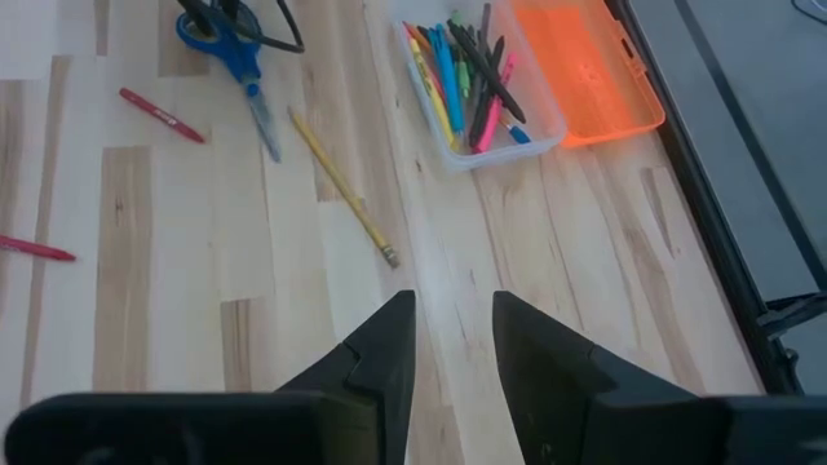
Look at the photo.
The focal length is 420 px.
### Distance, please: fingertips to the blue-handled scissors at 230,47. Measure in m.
0.400 m

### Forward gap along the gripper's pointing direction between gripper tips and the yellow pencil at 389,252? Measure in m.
0.254 m

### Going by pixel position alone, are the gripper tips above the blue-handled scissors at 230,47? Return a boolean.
false

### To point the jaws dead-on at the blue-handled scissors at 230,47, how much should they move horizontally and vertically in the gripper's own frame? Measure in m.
left 0.188 m; up 0.085 m

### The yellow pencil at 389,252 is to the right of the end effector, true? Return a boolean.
false

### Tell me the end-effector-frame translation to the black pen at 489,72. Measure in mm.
right 67 mm; up 62 mm; forward 378 mm

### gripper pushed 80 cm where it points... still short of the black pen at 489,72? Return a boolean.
false

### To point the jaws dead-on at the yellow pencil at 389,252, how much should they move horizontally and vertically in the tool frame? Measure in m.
left 0.034 m; down 0.091 m

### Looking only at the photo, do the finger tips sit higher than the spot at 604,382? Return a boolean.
true

